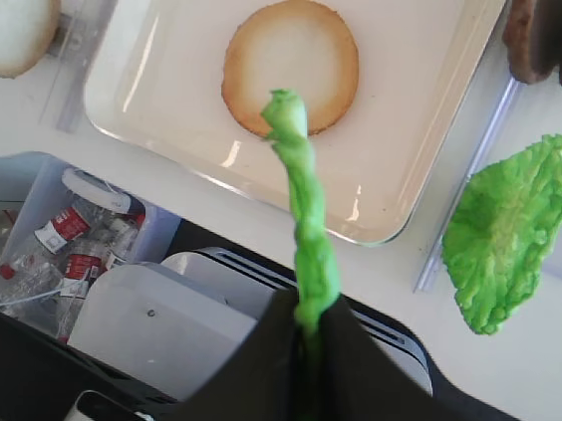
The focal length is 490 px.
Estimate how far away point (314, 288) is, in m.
0.103
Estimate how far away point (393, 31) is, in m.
0.338
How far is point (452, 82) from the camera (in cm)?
32.8
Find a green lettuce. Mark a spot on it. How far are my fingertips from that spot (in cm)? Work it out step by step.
Where the fingertips would meet: pixel (307, 357), depth ≈ 11.9 cm
Green lettuce: pixel (509, 214), depth ≈ 27.0 cm
Forward = object depth - fingertip depth = 27.0 - 11.9 = 15.1 cm
Right of the fingertips ≈ 11.2 cm
Down from the fingertips ≈ -3.8 cm
Total distance = √(forward² + right² + down²) = √(15.1² + 11.2² + (-3.8)²) = 19.2 cm
